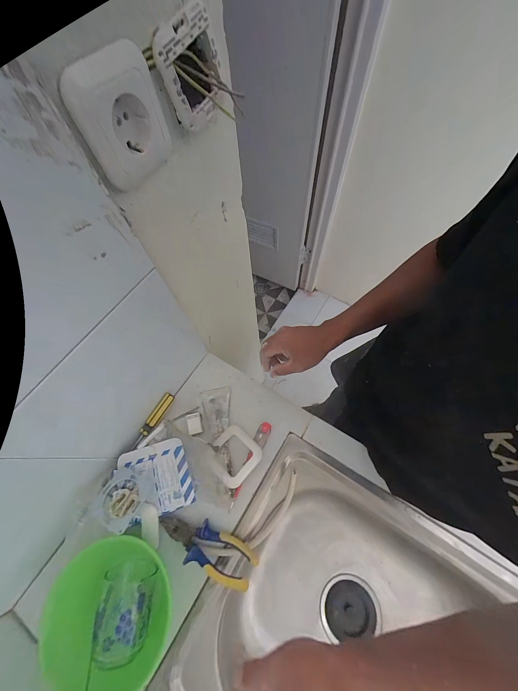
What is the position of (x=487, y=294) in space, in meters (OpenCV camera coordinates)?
(0.302, -0.067, 0.331)

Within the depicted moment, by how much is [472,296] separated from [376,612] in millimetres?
572

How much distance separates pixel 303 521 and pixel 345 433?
20.8cm

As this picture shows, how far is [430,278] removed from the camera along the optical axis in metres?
0.366

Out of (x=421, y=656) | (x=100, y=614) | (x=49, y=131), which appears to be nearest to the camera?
(x=49, y=131)

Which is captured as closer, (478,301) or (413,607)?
(478,301)

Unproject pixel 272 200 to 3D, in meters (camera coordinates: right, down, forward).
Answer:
(0.062, -0.648, 1.118)

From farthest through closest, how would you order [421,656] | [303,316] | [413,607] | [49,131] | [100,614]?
[303,316], [413,607], [100,614], [421,656], [49,131]

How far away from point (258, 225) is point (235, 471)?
1.181m

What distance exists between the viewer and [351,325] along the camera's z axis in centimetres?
42.6

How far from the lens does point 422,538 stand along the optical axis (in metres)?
0.407

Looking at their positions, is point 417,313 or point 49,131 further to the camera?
point 417,313

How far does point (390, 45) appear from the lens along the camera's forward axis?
2.251 feet

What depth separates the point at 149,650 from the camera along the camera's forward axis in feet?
1.076

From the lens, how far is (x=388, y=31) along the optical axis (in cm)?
66.2

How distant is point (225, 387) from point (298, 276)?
3.806ft

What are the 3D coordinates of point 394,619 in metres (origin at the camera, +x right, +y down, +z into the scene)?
(0.244, 0.491, 0.450)

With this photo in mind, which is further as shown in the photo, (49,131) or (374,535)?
(374,535)

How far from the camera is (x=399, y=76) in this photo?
0.781m

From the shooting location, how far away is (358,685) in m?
0.244

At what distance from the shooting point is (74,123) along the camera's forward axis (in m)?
0.184

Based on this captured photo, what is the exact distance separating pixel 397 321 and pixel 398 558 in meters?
0.458

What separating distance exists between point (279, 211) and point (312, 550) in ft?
4.037
